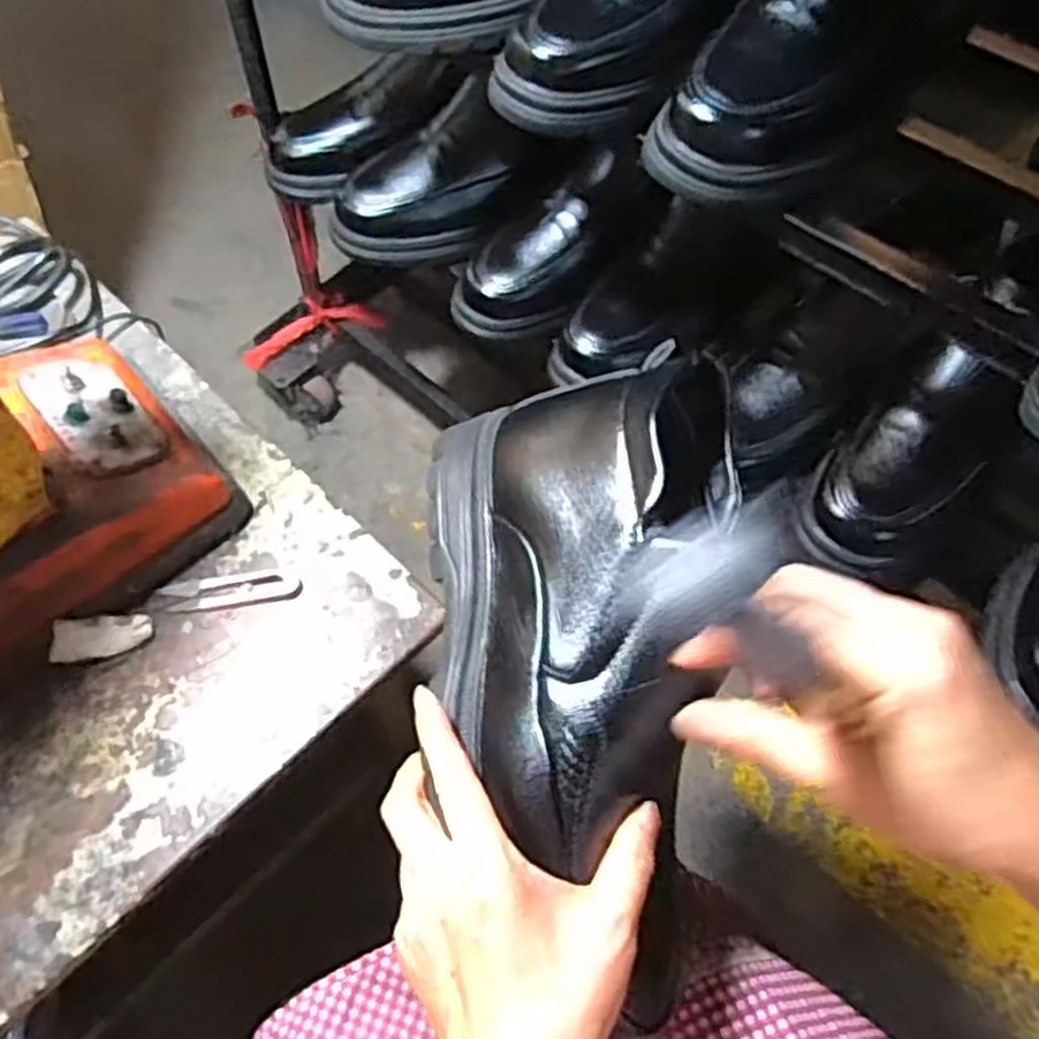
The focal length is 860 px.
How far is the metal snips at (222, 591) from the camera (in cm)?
59.9
